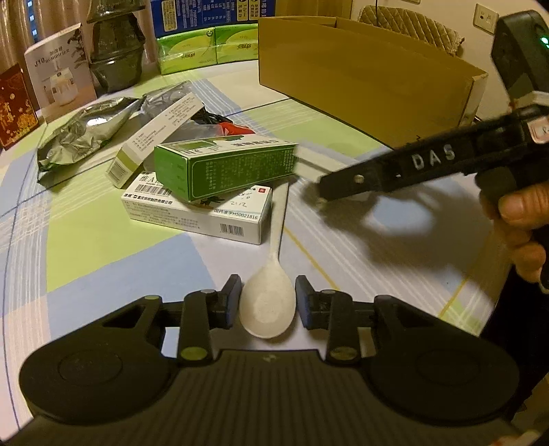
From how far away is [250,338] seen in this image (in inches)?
5.64

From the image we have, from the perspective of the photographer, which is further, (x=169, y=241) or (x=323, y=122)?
(x=323, y=122)

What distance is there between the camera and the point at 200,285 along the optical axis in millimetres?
172

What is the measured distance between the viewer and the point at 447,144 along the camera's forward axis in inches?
3.77

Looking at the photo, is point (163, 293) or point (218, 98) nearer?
point (163, 293)

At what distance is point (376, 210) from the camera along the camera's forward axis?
0.220 metres

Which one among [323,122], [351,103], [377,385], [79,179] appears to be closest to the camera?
[377,385]

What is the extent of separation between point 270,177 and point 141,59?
1.567 feet

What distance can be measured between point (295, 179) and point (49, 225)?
274mm

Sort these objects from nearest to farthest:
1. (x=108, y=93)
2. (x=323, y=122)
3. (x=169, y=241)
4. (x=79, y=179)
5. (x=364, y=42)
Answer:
1. (x=169, y=241)
2. (x=364, y=42)
3. (x=79, y=179)
4. (x=323, y=122)
5. (x=108, y=93)

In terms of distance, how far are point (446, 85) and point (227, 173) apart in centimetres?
23.2

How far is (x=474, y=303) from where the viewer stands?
6.03 inches

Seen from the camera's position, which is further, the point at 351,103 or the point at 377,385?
the point at 351,103

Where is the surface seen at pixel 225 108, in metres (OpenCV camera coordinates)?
(-0.064, -0.164, 0.354)

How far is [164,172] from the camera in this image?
177mm

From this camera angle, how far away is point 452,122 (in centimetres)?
20.4

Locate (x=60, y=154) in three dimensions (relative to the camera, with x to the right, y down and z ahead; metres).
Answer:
(-0.260, -0.080, 0.233)

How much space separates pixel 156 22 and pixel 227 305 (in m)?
0.563

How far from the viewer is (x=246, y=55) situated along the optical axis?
0.513 metres

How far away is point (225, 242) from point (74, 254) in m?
0.145

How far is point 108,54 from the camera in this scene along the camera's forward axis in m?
0.355

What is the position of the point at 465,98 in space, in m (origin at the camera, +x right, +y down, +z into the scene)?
(0.195, -0.119, 0.177)

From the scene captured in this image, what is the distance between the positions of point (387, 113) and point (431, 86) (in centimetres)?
7.1
